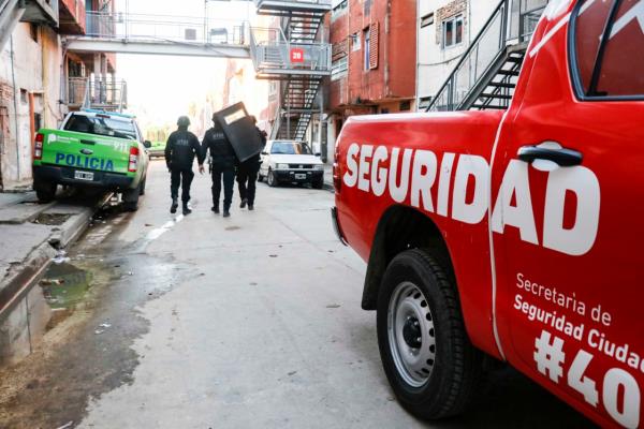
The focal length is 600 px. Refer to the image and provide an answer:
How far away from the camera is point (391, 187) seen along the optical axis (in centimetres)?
345

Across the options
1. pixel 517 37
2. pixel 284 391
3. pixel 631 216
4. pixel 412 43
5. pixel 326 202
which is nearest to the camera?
pixel 631 216

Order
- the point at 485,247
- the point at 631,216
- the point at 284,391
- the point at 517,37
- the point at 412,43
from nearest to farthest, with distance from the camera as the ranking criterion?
the point at 631,216 < the point at 485,247 < the point at 284,391 < the point at 517,37 < the point at 412,43

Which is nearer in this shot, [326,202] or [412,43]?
[326,202]

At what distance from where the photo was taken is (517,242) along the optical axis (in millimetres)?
2305

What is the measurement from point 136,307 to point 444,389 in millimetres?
3378

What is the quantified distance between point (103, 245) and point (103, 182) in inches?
103

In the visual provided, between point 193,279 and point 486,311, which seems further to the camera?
point 193,279

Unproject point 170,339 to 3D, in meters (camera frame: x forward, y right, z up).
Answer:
(4.55, -1.15, -0.95)

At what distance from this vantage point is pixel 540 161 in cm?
219

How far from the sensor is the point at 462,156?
2695mm

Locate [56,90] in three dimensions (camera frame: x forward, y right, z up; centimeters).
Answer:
(2378, -1057, 493)

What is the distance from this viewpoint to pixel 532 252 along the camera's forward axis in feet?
7.31

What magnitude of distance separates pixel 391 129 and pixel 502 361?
4.72ft

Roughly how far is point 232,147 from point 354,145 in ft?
24.8

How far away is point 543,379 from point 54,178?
10190 mm

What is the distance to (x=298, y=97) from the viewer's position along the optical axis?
33.1 m

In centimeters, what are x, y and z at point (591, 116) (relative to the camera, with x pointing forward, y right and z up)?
(203, 92, 33)

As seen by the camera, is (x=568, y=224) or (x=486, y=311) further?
(x=486, y=311)

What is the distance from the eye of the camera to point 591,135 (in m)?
1.99

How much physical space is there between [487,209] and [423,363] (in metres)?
1.06

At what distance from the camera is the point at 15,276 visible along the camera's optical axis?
607cm

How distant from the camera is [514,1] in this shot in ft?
32.7
